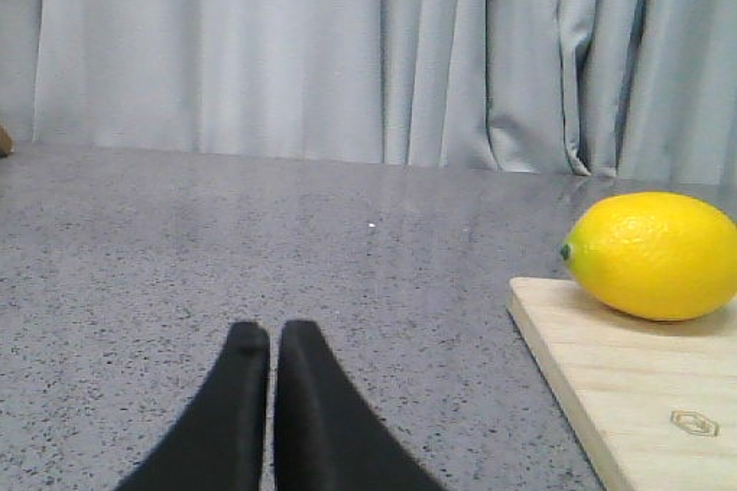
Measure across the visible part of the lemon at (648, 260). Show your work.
Physical size ≈ 6.2 cm
Endpoints: (648, 192), (648, 318)
Apparent size = 318 − 192 = 126 px
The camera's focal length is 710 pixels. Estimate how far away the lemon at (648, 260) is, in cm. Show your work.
Depth = focal length × physical size ÷ apparent size = 710 × 6.2 ÷ 126 = 34.9 cm
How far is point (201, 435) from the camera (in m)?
0.079
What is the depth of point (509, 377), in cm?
34.4
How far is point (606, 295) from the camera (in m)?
0.357
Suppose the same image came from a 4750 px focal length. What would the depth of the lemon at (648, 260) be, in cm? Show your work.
Depth = focal length × physical size ÷ apparent size = 4750 × 6.2 ÷ 126 = 233.7 cm
